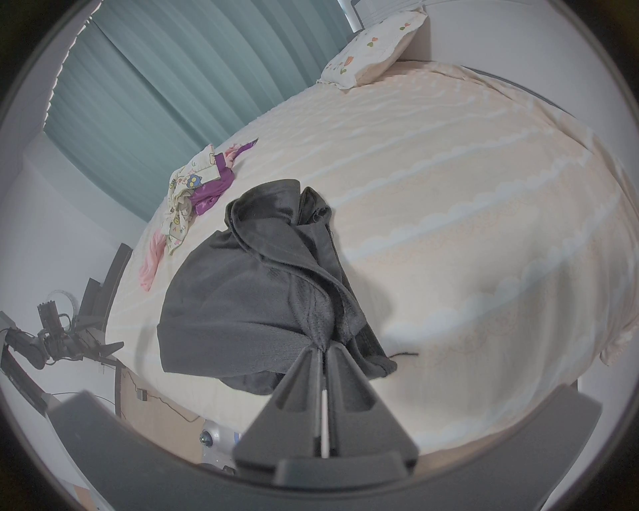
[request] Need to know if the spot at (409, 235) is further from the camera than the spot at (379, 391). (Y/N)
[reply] Y.
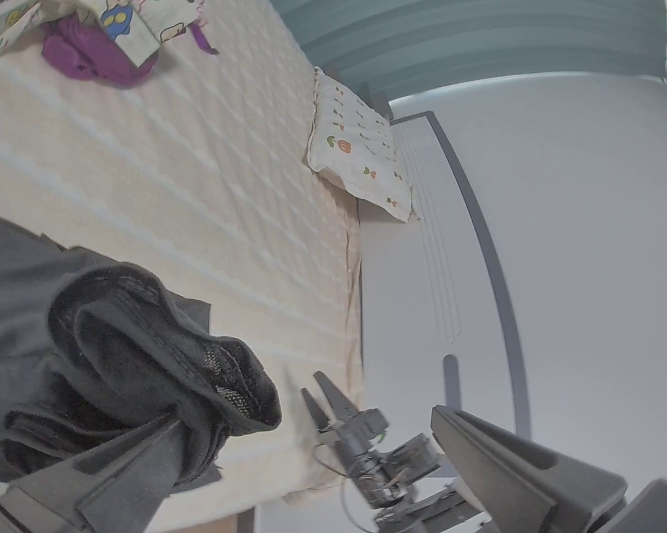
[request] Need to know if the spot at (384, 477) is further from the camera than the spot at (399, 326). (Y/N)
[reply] N.
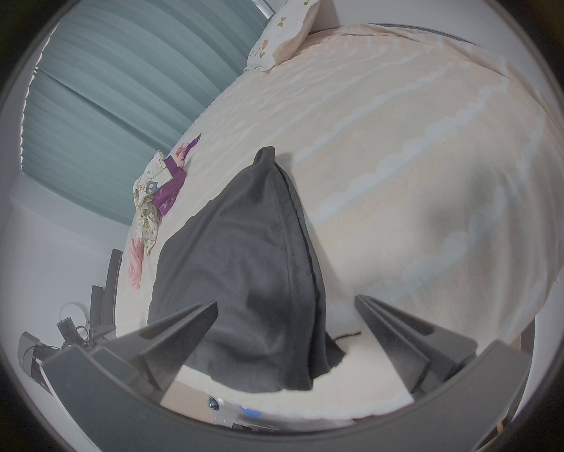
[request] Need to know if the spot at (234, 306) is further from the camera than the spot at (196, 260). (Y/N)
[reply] N.
